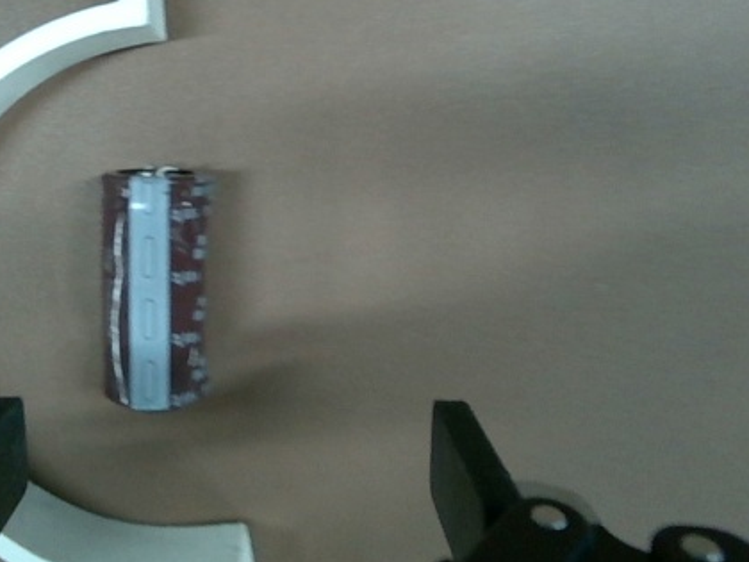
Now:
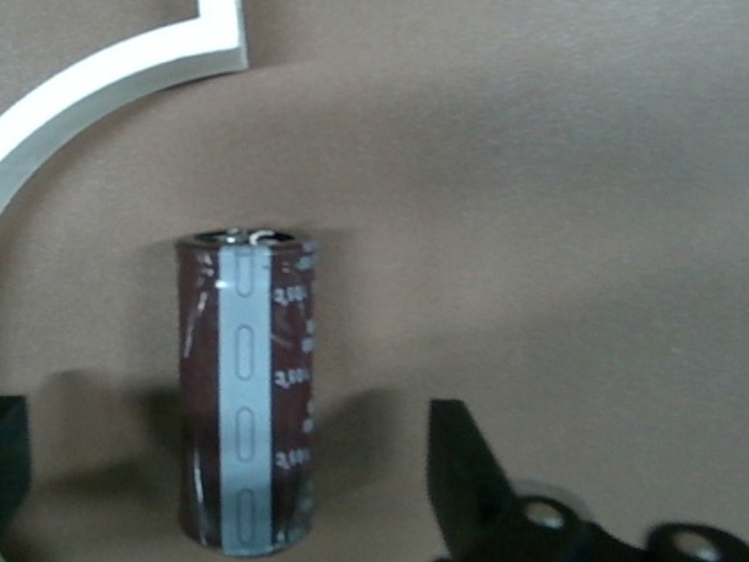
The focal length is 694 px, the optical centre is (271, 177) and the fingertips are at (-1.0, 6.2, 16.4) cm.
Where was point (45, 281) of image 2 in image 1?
[5, 206]
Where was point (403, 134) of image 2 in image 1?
[290, 96]
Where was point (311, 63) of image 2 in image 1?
[217, 36]
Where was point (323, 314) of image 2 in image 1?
[220, 234]
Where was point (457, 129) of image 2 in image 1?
[334, 93]
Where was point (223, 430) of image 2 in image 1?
[132, 316]
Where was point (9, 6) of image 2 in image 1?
out of view
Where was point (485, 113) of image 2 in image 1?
[357, 80]
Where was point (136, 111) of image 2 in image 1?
[78, 72]
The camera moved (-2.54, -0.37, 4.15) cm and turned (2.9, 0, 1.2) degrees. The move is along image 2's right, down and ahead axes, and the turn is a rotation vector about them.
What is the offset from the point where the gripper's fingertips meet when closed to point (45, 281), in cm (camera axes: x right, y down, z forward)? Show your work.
Same point in image 1: (5, 206)
Lens distortion: small
With the camera's turn undone = (5, 206) rotated by (-2.9, 0, -1.2) degrees = (5, 247)
Parallax in x = 5 - 45 = -40 px
Pixels from centre = 5 - 271 = -266 px
Depth = (focal length * move right - pixels from centre * move ahead) / parallax = (694 * (-2.54) - (-266) * 4.15) / (-40) = (-1762.76 - (-1103.9)) / (-40) = -658.86 / (-40) = 16.5 cm
Right of the camera = (x - centre x) * depth / focal length = (45 - 271) * 16.5 / 694 = -5.4 cm
Down from the camera = (y - centre y) * depth / focal length = (281 - 177) * 16.5 / 694 = 2.5 cm
Offset = (right, down, depth) - fingertips = (-5.4, 2.5, 16.5) - (-1.0, 6.2, 16.4) = (-4.4, -3.7, 0.1) cm
Is that point where the fingertips would close? no
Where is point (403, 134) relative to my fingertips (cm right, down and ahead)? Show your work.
Same point in image 1: (290, 96)
Lens distortion: small
With the camera's turn undone = (290, 96) rotated by (-2.9, 0, -1.2) degrees = (289, 131)
Parallax in x = 289 - 403 = -114 px
Pixels from centre = 289 - 271 = 18 px
Depth = (focal length * move right - pixels from centre * move ahead) / parallax = (694 * (-2.54) - 18 * 4.15) / (-114) = (-1762.76 - 74.7) / (-114) = -1837.46 / (-114) = 16.1 cm
Right of the camera = (x - centre x) * depth / focal length = (403 - 271) * 16.1 / 694 = 3.1 cm
Down from the camera = (y - centre y) * depth / focal length = (134 - 177) * 16.1 / 694 = -1.0 cm
Offset = (right, down, depth) - fingertips = (3.1, -1.0, 16.1) - (-1.0, 6.2, 16.4) = (4.1, -7.2, -0.3) cm
Is that point where the fingertips would close? no
